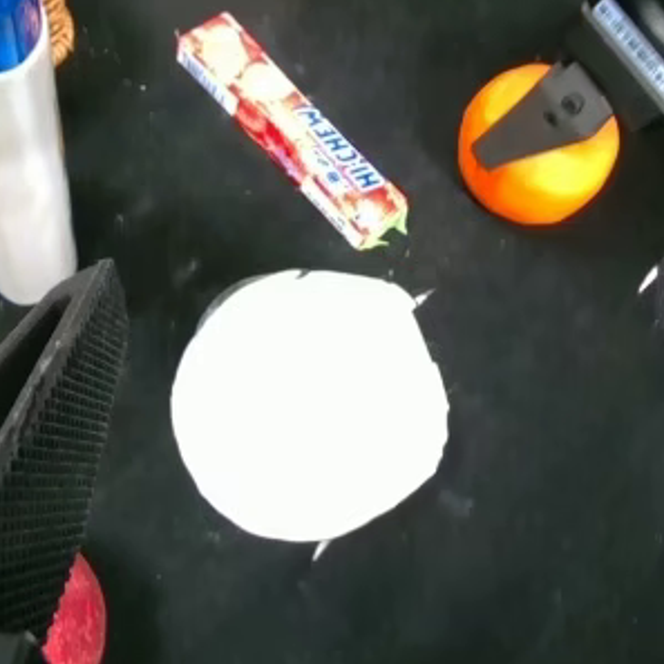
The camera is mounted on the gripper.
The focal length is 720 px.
> How wide is the white dish, for grasping purposes?
A: 0.40 metres
B: 0.10 metres
C: 0.79 metres
D: 0.20 metres
B
> How far is the white dish from where the picture was taken?
A: 0.27 metres
B: 0.15 metres
A
